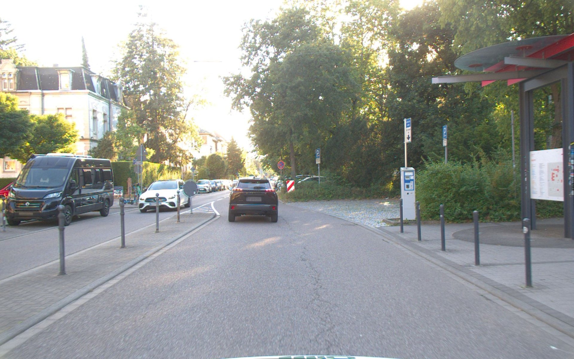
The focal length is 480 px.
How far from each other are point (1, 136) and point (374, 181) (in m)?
22.0

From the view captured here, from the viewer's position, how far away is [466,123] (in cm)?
2696

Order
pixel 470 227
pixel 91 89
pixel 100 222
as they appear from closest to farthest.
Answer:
pixel 470 227 → pixel 100 222 → pixel 91 89

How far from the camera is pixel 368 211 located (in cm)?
2167

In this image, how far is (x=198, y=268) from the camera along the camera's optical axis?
8108mm

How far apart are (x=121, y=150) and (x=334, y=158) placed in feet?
103

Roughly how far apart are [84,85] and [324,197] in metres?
32.8

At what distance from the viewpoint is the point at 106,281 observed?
275 inches

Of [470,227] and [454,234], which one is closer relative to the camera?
[454,234]

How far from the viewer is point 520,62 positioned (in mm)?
11167

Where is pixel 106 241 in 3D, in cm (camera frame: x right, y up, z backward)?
(-470, -158, -1227)

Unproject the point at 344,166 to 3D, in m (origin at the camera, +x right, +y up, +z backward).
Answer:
(3.65, 0.65, -33.59)

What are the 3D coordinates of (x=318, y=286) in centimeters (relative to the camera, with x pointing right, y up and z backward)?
(38, -151, -697)

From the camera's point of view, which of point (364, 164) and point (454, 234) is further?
point (364, 164)

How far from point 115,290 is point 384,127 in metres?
27.4

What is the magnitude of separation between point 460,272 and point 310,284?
106 inches

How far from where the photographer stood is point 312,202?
3026cm

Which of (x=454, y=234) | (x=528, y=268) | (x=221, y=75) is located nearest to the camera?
(x=528, y=268)

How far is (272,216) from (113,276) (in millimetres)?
9877

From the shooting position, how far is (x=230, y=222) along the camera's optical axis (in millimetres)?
16769

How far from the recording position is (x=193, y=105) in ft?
234

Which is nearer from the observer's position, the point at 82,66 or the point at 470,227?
the point at 470,227

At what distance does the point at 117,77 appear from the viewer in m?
70.1
